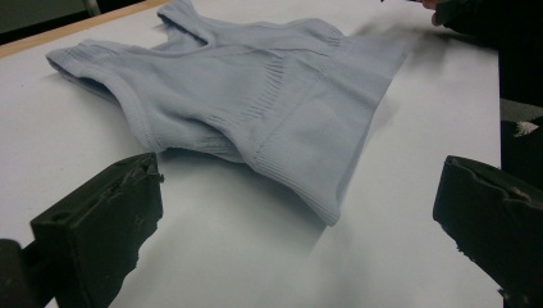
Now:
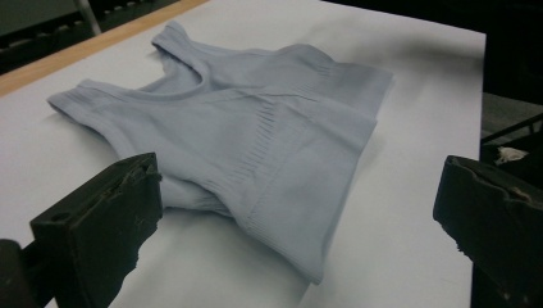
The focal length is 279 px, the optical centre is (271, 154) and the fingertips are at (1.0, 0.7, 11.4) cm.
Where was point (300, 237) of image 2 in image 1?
[313, 175]
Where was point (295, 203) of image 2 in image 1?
[307, 144]
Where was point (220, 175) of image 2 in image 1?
[227, 115]
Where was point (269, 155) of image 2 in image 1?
[278, 102]
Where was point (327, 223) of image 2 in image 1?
[341, 171]
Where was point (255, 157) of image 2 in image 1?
[263, 102]
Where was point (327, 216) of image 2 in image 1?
[341, 164]
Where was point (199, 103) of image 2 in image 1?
[205, 56]
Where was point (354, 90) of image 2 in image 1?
[365, 58]
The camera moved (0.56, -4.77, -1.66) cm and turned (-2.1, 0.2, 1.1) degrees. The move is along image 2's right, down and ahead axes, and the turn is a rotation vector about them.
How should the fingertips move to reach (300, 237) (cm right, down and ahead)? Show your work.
Same point in image 1: (313, 175)
Lens distortion: small
With the camera's turn undone = (313, 175) rotated by (2.1, -0.2, -1.1) degrees = (312, 164)
Shift in y = 164 − 237 = -73 px
Pixels from centre = 164 − 154 = 10 px
Depth = (focal length × move down − pixels from centre × move ahead) / shift = (279 × (-4.77) − 10 × (-1.66)) / (-73) = (-1330.83 − (-16.6)) / (-73) = -1314.23 / (-73) = 18.0 cm
Right of the camera = (x − centre x) × depth / focal length = (300 − 271) × 18.0 / 279 = 1.9 cm
Down from the camera = (y − centre y) × depth / focal length = (237 − 154) × 18.0 / 279 = 5.4 cm
From the fingertips = (right, down, depth) − fingertips = (1.9, 5.4, 18.0) − (1.0, 0.7, 11.4) = (0.9, 4.7, 6.6) cm
Would closing now pinch that exact spot? no
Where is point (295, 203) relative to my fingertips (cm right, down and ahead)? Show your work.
Same point in image 1: (307, 144)
Lens distortion: small
With the camera's turn undone = (307, 144) rotated by (2.1, -0.2, -1.1) degrees = (306, 133)
Shift in y = 133 − 203 = -70 px
Pixels from centre = 133 − 154 = -21 px
Depth = (focal length × move down − pixels from centre × move ahead) / shift = (279 × (-4.77) − (-21) × (-1.66)) / (-70) = (-1330.83 − 34.86) / (-70) = -1365.69 / (-70) = 19.5 cm
Right of the camera = (x − centre x) × depth / focal length = (295 − 271) × 19.5 / 279 = 1.7 cm
Down from the camera = (y − centre y) × depth / focal length = (203 − 154) × 19.5 / 279 = 3.4 cm
From the fingertips = (right, down, depth) − fingertips = (1.7, 3.4, 19.5) − (1.0, 0.7, 11.4) = (0.7, 2.7, 8.1) cm
Would closing now pinch that exact spot? no
